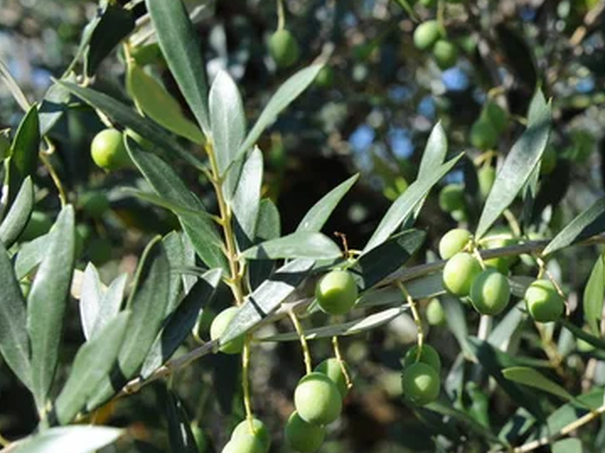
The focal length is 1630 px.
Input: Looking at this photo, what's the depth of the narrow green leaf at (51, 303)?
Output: 19.8 in.
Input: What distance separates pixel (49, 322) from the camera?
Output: 19.8 in.
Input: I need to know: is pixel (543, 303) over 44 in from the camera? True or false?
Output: False.
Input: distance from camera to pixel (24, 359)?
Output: 20.1 in.
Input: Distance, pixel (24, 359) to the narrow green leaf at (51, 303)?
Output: 0.9 in.
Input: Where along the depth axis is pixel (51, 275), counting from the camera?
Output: 19.9 in.
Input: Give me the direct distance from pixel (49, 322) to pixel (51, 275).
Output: 0.6 in.
